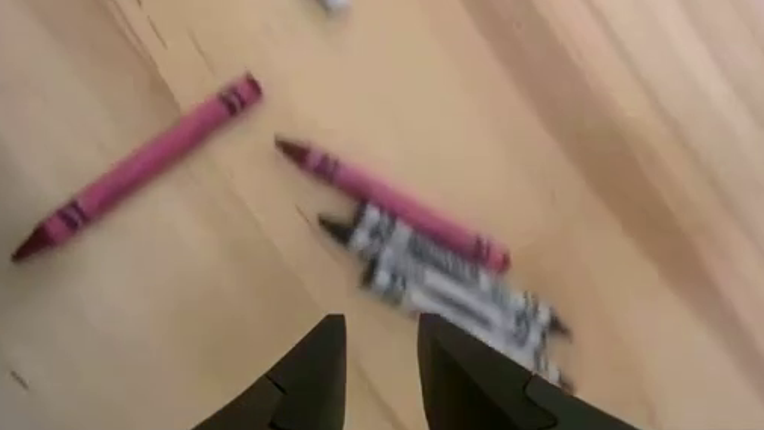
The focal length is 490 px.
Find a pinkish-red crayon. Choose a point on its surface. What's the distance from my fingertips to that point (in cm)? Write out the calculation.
Where the fingertips would meet: at (389, 330), depth ≈ 10.9 cm
Pinkish-red crayon: at (173, 144), depth ≈ 15.6 cm
Ahead = object depth - fingertip depth = 15.6 - 10.9 = 4.7 cm
Right of the fingertips ≈ -6.4 cm
Down from the fingertips ≈ -5.1 cm
Distance = √(ahead² + right² + down²) = √(4.7² + (-6.4)² + (-5.1)²) = 9.4 cm
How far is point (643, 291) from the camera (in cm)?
19.2
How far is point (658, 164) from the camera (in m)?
0.198
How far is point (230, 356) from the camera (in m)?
0.159
